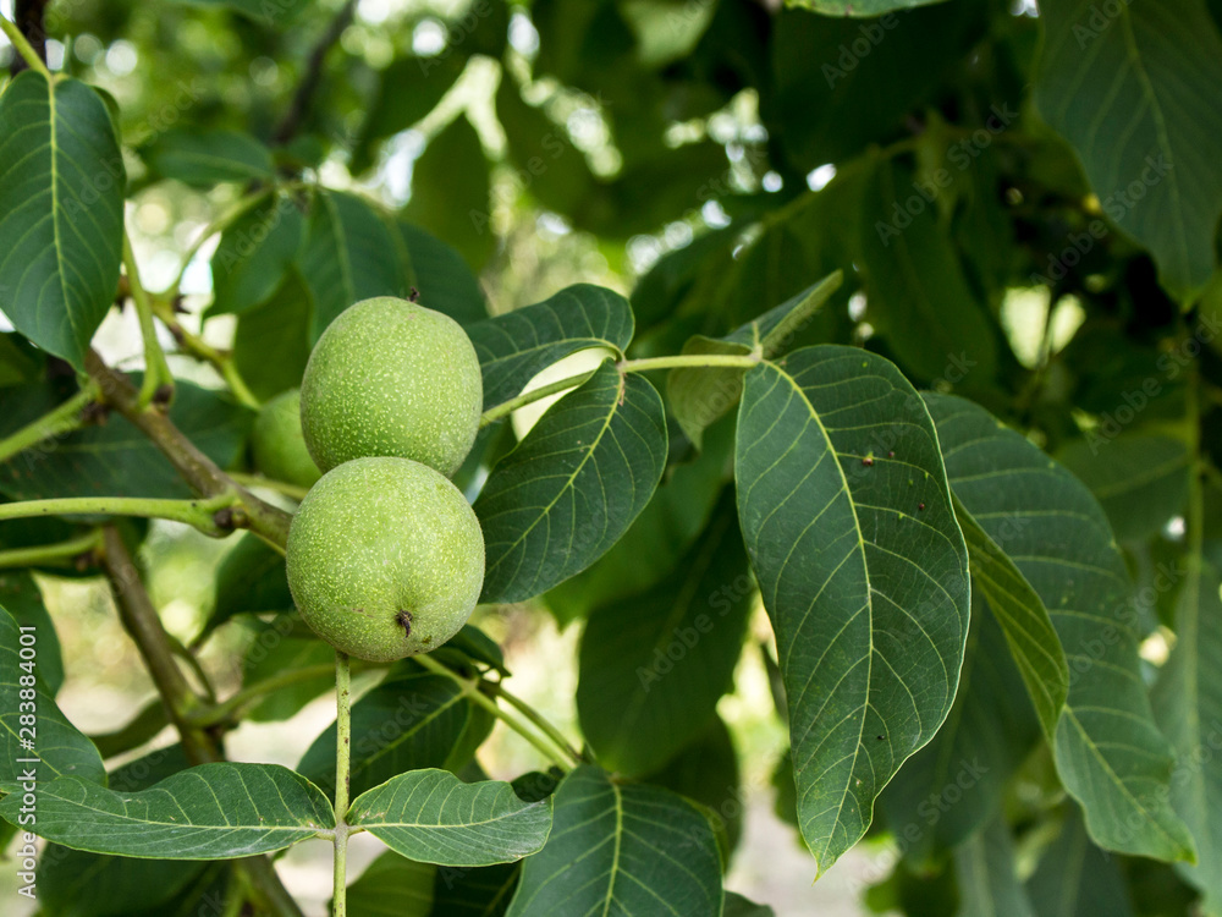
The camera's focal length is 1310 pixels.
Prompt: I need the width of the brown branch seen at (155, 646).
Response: Roughly 9 mm.

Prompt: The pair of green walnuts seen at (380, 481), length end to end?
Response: Roughly 79 mm.

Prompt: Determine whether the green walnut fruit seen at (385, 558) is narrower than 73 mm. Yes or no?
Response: Yes.

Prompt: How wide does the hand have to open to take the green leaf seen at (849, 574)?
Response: Roughly 46 mm.

